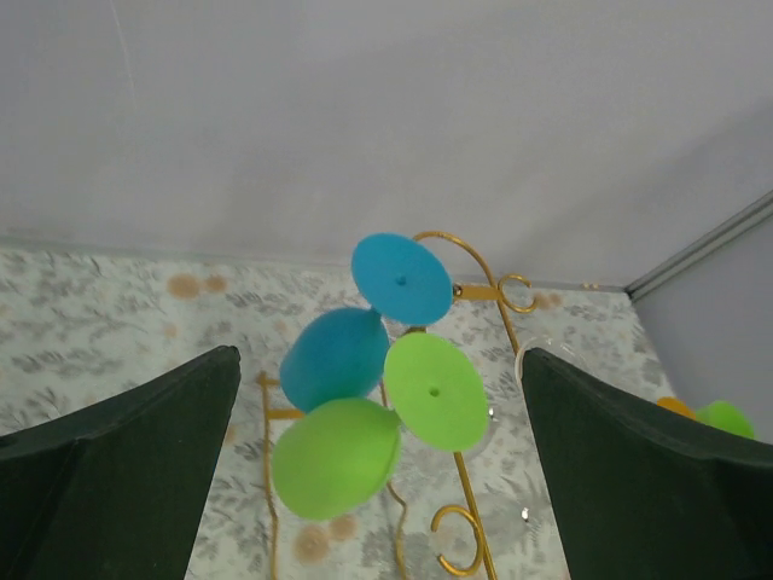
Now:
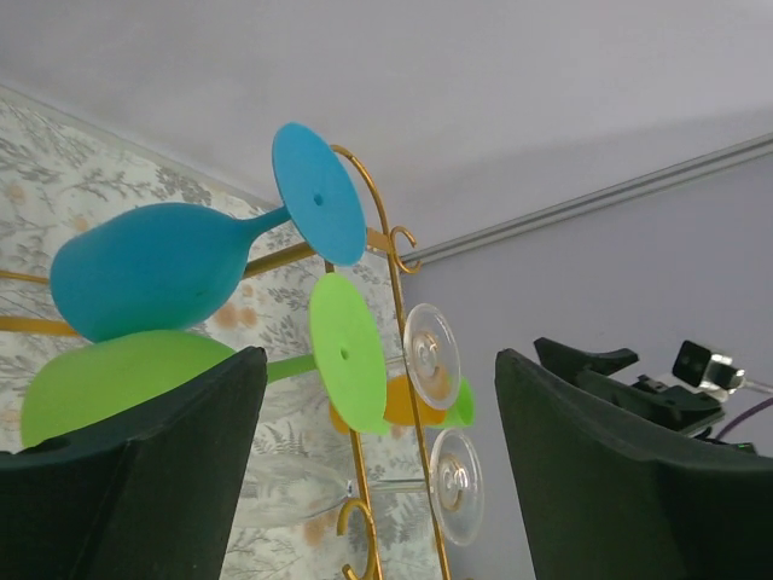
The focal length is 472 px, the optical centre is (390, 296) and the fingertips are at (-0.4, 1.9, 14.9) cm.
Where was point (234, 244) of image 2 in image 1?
[365, 328]
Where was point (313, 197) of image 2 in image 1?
[395, 281]
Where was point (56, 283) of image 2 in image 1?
[283, 382]
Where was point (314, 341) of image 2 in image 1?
[386, 387]
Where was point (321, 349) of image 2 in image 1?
[396, 391]
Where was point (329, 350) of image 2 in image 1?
[411, 391]
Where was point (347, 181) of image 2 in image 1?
[430, 259]
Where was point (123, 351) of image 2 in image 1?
[316, 418]
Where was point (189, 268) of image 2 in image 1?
[343, 352]
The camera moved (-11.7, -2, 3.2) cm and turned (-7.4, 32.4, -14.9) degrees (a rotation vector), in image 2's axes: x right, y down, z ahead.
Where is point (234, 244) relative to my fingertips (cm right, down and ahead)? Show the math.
In image 1: (365, 328)
Lens distortion: small
With the camera's turn undone = (365, 328) rotated by (7.4, -32.4, 14.9) degrees = (56, 216)
Shift in x = 56 - 234 = -178 px
Pixels from centre = 56 - 390 = -334 px
Depth = (focal length * move right - pixels from centre * move ahead) / shift = (472 * (-11.7) - (-334) * 3.2) / (-178) = (-5522.4 - (-1068.8)) / (-178) = -4453.6 / (-178) = 25.0 cm
Right of the camera = (x - centre x) * depth / focal length = (234 - 390) * 25.0 / 472 = -8.3 cm
Down from the camera = (y - centre y) * depth / focal length = (244 - 296) * 25.0 / 472 = -2.8 cm
From the fingertips = (right, down, depth) - fingertips = (-8.3, -2.8, 25.0) - (-0.4, 1.9, 14.9) = (-7.9, -4.7, 10.1) cm
If I closed now, would that point be between the fingertips? no
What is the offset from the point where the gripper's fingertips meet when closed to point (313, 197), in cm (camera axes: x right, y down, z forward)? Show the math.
In image 1: (395, 281)
Lens distortion: small
With the camera's turn undone = (395, 281) rotated by (7.4, -32.4, 14.9) degrees = (113, 173)
Shift in x = 113 - 313 = -200 px
Pixels from centre = 113 - 390 = -277 px
Depth = (focal length * move right - pixels from centre * move ahead) / shift = (472 * (-11.7) - (-277) * 3.2) / (-200) = (-5522.4 - (-886.4)) / (-200) = -4636 / (-200) = 23.2 cm
Right of the camera = (x - centre x) * depth / focal length = (313 - 390) * 23.2 / 472 = -3.8 cm
Down from the camera = (y - centre y) * depth / focal length = (197 - 296) * 23.2 / 472 = -4.9 cm
From the fingertips = (right, down, depth) - fingertips = (-3.8, -4.9, 23.2) - (-0.4, 1.9, 14.9) = (-3.4, -6.8, 8.3) cm
If I closed now, would that point be between the fingertips? no
